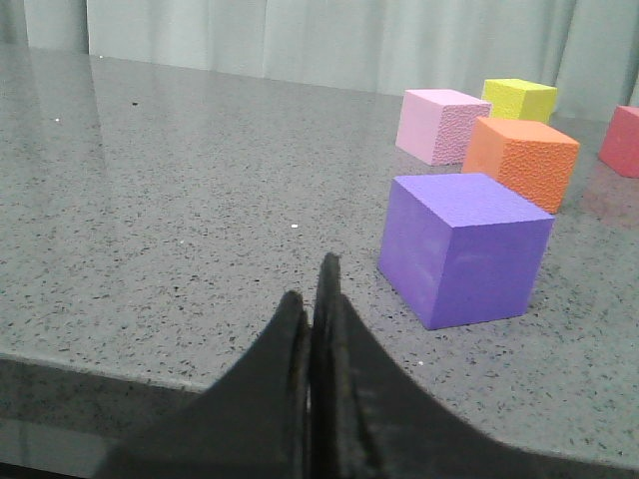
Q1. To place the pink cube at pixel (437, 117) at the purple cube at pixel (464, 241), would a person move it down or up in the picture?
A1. Down

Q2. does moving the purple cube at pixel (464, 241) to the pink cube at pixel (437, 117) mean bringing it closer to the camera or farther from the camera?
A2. Farther

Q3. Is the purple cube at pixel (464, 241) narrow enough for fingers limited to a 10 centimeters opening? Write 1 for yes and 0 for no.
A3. 1

